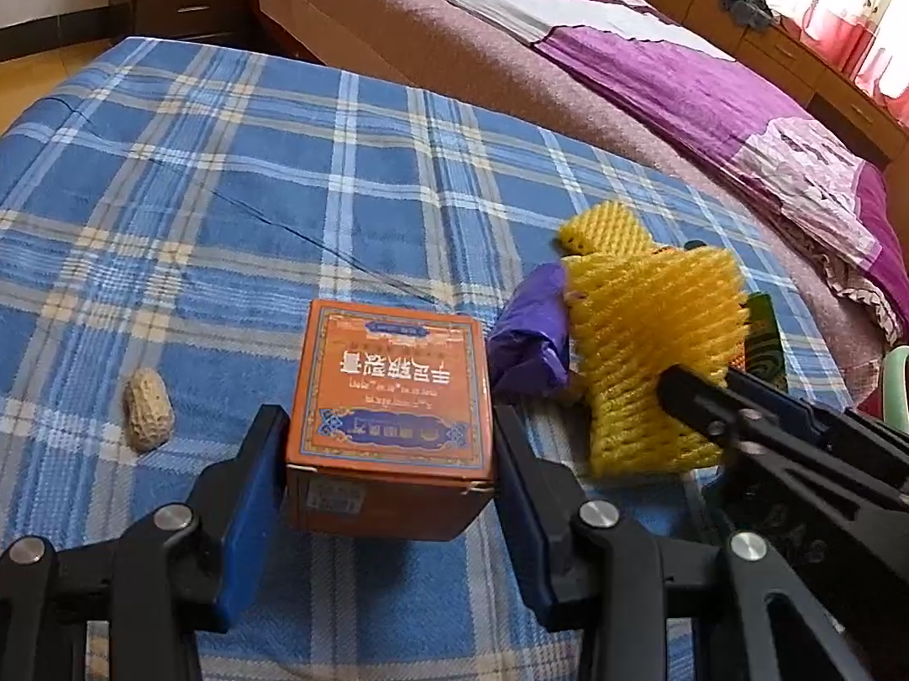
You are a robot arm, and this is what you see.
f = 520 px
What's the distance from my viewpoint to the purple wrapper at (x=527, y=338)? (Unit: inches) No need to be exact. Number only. 7
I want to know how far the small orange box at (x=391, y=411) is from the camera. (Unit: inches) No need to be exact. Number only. 4
